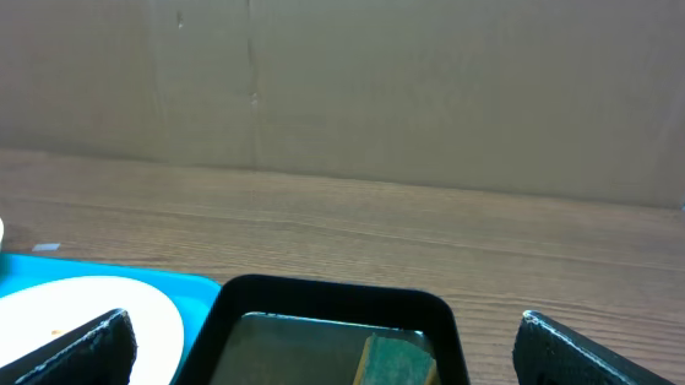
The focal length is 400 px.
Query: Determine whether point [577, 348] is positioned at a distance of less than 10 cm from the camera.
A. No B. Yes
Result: B
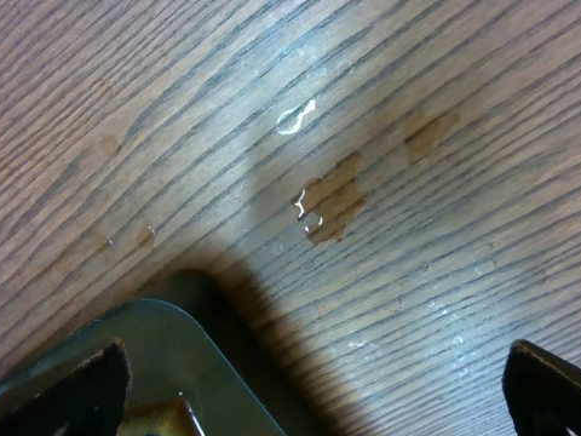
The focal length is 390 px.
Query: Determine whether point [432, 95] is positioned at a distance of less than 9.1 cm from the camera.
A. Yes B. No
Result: B
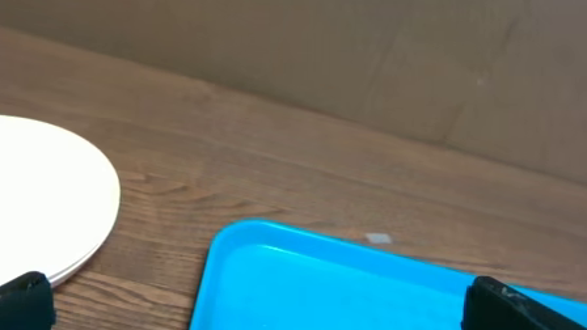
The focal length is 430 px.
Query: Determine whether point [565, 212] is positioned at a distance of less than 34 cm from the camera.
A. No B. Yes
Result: A
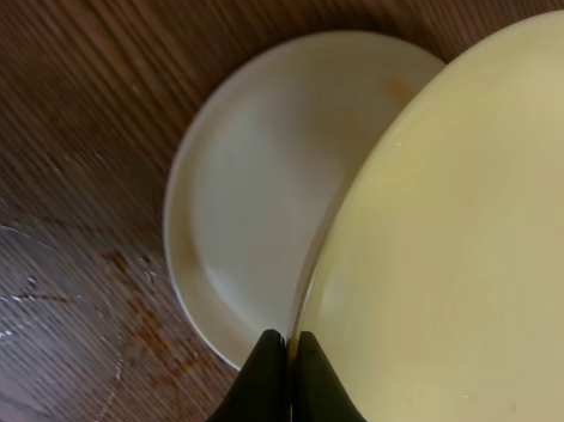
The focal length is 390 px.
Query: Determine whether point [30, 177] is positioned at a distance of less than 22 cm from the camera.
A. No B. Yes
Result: B
